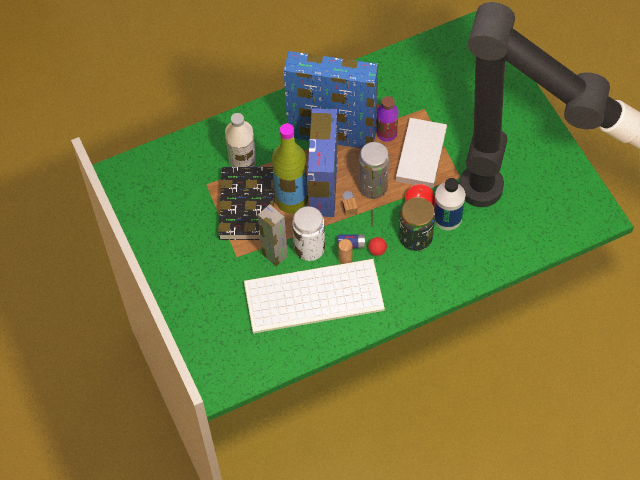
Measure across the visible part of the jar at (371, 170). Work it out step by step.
Actual span ~ 6.6 cm
Edges: (359, 170), (388, 170)
Span in pixels = 388 - 359 = 29 px
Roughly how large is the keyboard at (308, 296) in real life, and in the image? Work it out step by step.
Actual span ~ 29.9 cm
Edges: (248, 307), (378, 284)
Span in pixels = sqrt((378 - 248)**2 + (307 - 284)**2) = 132 px
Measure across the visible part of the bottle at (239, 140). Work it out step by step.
Actual span ~ 6.2 cm
Edges: (226, 142), (253, 139)
Span in pixels = sqrt((253 - 226)**2 + (142 - 139)**2) = 27 px
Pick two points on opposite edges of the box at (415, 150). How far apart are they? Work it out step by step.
Actual span ~ 8.8 cm
Edges: (403, 148), (439, 156)
Span in pixels = sqrt((439 - 403)**2 + (156 - 148)**2) = 37 px
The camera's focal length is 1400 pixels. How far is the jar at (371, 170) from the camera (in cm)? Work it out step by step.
Distance = focal length * actual span / span in pixels = 1400 * 6.6 / 29 = 318.6 cm
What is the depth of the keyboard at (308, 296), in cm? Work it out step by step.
Distance = focal length * actual span / span in pixels = 1400 * 29.9 / 132 = 317.1 cm
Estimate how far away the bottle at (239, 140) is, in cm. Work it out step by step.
Distance = focal length * actual span / span in pixels = 1400 * 6.2 / 27 = 321.5 cm
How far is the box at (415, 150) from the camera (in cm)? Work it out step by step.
Distance = focal length * actual span / span in pixels = 1400 * 8.8 / 37 = 333.0 cm
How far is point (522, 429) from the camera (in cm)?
400.1
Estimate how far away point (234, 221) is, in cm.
325.2
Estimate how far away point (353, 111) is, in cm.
323.8
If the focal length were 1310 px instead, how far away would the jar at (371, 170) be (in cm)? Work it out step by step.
Distance = focal length * actual span / span in pixels = 1310 * 6.6 / 29 = 298.1 cm
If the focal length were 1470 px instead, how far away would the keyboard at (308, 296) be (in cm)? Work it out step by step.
Distance = focal length * actual span / span in pixels = 1470 * 29.9 / 132 = 333.0 cm
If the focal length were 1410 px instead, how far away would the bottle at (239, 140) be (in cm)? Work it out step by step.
Distance = focal length * actual span / span in pixels = 1410 * 6.2 / 27 = 323.8 cm
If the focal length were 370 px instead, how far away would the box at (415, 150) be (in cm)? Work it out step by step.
Distance = focal length * actual span / span in pixels = 370 * 8.8 / 37 = 88.0 cm
